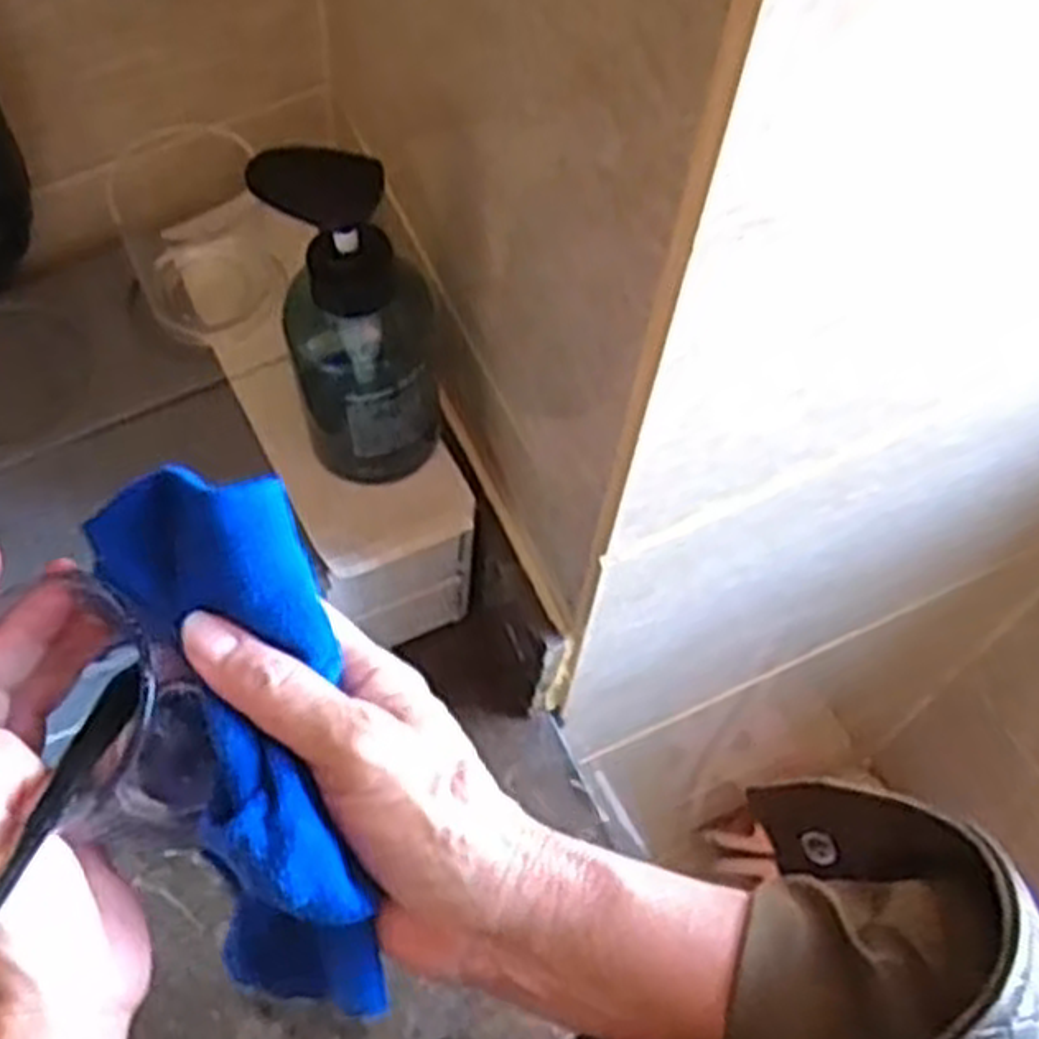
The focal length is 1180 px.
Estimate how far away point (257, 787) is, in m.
0.310
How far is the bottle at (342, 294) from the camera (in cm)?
49.1
